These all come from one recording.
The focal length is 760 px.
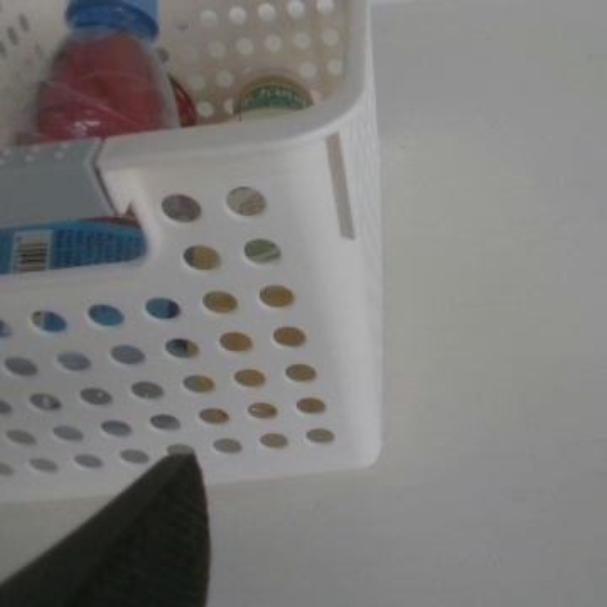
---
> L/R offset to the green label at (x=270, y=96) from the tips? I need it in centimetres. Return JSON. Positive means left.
{"left_cm": 6.8}
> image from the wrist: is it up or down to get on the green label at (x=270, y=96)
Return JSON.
{"estimate": "up"}
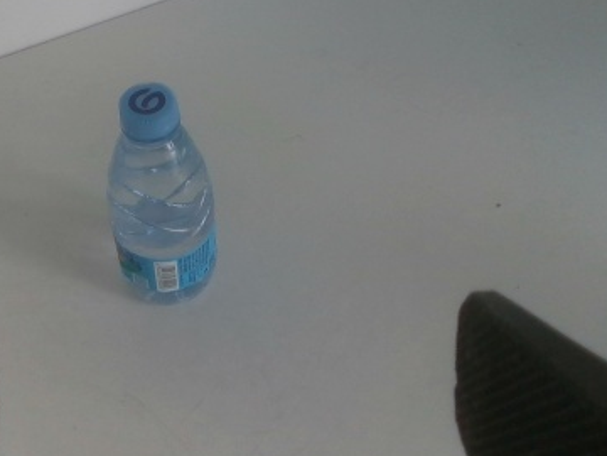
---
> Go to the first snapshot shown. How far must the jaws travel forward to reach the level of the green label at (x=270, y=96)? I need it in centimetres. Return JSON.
{"estimate_cm": 27.5}
